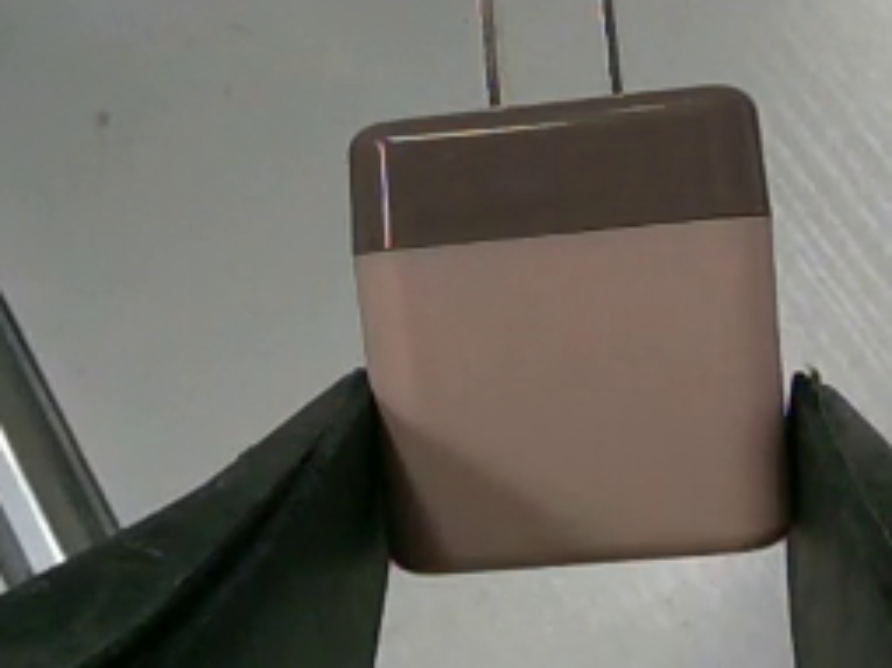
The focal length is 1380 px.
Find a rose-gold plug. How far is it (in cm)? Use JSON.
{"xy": [568, 327], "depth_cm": 13.1}
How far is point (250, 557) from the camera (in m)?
0.096
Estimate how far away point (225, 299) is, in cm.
30.9
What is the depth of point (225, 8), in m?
0.322
